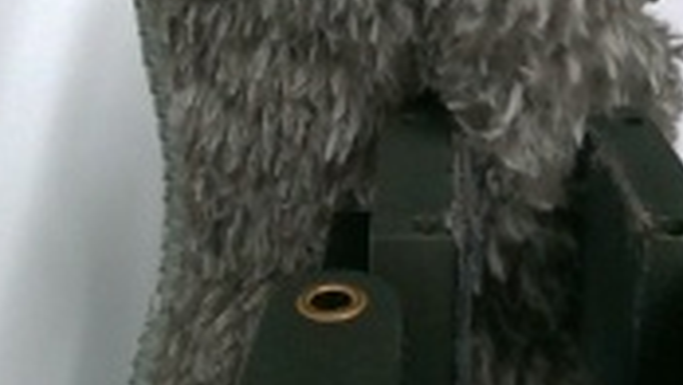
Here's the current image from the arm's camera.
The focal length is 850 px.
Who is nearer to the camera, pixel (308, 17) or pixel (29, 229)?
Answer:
pixel (308, 17)
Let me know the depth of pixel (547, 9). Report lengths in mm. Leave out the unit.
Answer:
92
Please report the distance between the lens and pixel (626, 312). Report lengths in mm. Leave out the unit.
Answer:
79
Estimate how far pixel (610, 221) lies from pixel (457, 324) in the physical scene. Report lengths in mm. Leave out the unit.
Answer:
19
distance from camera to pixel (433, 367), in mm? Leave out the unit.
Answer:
80
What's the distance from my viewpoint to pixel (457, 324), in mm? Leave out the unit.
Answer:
81
